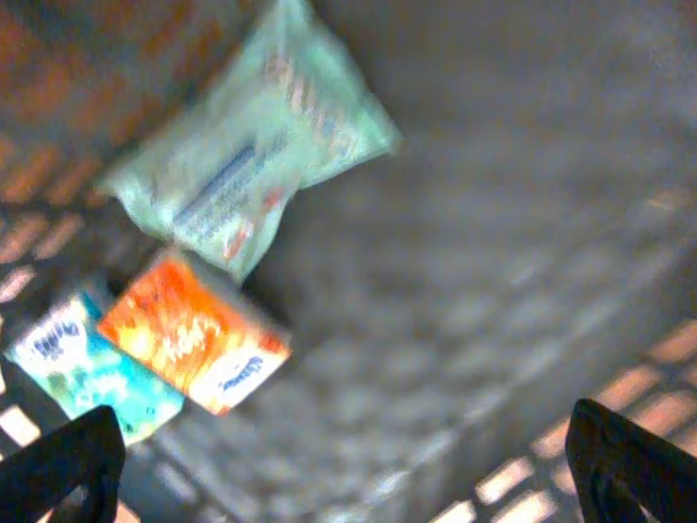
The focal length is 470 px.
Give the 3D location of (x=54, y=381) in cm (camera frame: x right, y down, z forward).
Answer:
(-13.9, 5.7, 22.1)

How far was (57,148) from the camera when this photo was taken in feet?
0.538

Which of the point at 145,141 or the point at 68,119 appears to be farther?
the point at 145,141

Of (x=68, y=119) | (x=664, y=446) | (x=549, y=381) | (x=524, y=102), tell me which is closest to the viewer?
(x=664, y=446)

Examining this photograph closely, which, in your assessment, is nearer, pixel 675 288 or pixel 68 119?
pixel 68 119

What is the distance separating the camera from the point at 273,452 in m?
0.259

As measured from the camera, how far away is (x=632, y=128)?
8.77 inches

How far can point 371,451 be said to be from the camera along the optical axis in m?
0.257

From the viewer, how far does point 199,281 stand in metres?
0.211

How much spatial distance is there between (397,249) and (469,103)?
77mm

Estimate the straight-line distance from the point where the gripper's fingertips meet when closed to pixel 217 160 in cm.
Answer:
13.4

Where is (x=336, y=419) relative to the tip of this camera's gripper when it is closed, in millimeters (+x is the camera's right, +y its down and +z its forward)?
(-6, 51, 159)

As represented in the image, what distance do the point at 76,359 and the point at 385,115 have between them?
186 millimetres

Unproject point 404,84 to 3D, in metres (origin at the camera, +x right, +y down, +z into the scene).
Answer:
(0.026, -0.083, 0.222)

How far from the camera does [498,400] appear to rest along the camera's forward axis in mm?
250

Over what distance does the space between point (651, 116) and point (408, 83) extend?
11.6 centimetres

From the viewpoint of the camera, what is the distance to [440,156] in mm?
228

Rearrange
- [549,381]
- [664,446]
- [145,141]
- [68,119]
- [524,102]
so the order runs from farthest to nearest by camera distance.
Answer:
[549,381], [524,102], [145,141], [68,119], [664,446]

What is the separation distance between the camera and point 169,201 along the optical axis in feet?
0.647

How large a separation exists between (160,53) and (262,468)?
0.213m

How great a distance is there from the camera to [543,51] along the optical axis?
0.218 metres

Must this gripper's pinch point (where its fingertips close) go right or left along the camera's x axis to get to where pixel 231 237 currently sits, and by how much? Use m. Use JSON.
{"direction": "left", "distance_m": 0.050}

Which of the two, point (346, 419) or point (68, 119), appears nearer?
point (68, 119)

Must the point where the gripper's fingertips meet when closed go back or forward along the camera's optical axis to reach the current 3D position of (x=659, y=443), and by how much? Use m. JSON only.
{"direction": "back", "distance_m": 0.022}

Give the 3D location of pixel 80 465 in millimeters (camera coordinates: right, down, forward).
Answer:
(-46, 35, 80)

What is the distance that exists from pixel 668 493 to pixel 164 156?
0.632 feet

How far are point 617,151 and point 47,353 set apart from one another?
0.287 metres
